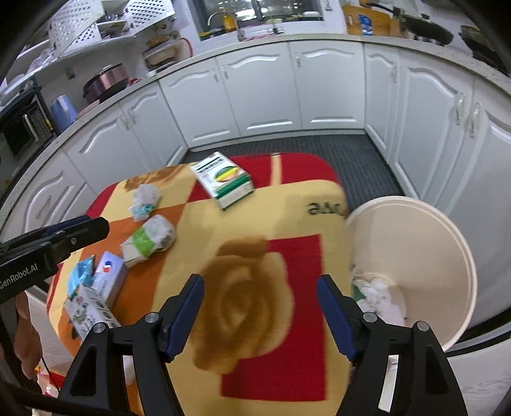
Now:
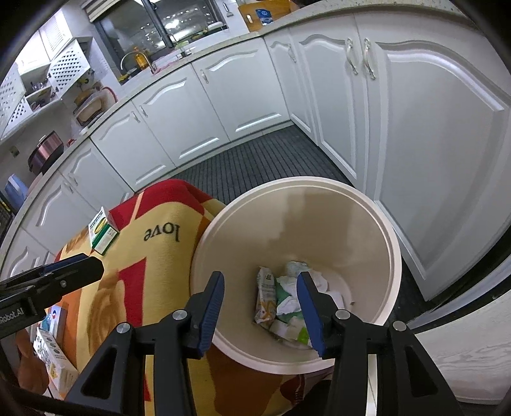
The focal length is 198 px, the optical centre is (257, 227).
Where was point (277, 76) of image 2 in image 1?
[365, 84]
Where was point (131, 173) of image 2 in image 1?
[191, 128]
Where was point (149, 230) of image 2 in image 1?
[315, 205]
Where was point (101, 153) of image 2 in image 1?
[165, 100]
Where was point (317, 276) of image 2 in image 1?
[385, 287]
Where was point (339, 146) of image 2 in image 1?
[412, 173]
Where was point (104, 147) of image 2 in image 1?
[172, 95]
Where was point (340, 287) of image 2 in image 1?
[400, 302]
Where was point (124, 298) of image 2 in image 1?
[287, 277]
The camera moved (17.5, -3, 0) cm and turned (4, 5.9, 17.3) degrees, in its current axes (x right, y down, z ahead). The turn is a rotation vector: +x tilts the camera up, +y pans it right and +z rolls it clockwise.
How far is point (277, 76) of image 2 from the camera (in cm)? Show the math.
Same point in image 1: (365, 84)
Lens distortion: too large to triangulate
Depth by eye ~ 99.5 cm
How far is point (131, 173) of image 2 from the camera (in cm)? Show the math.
Same point in image 1: (191, 128)
Lens distortion: too large to triangulate
Depth by eye ~ 129.7 cm
